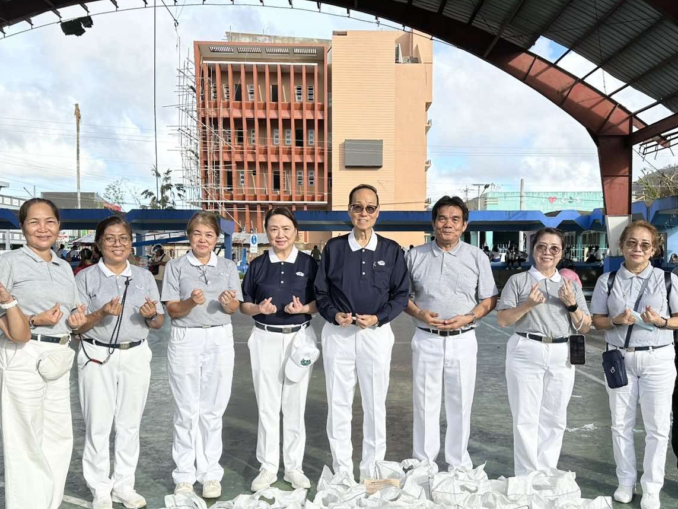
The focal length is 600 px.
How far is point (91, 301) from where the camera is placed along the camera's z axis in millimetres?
3711

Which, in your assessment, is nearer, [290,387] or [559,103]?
[290,387]

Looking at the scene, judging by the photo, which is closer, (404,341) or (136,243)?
(404,341)

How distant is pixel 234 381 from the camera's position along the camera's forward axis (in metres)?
7.41

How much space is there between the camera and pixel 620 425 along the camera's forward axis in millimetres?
3695

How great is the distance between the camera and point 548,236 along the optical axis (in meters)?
3.78

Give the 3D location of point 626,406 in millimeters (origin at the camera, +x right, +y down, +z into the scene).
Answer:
(1821, 965, 3681)

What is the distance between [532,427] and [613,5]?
1331 centimetres

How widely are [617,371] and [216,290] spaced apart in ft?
8.56

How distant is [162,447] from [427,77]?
159 feet

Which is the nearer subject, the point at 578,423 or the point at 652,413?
the point at 652,413

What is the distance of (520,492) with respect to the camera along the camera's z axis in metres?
2.54

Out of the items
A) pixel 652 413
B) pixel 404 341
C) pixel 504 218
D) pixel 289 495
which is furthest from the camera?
pixel 504 218

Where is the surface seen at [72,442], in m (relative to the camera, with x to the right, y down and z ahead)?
(-1.53, 1.08, 3.41)

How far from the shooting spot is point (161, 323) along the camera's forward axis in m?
3.85

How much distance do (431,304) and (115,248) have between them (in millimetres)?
2016

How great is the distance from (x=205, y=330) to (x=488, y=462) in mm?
2413

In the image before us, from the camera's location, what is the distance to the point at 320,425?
5571mm

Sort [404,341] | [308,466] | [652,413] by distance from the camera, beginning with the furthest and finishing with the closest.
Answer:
[404,341] > [308,466] > [652,413]

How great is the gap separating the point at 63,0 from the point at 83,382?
17.6 metres

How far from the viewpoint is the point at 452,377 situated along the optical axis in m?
3.85

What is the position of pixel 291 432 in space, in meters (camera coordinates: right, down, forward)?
(-0.32, 1.21, 4.01)

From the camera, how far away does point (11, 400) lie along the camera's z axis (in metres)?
3.11
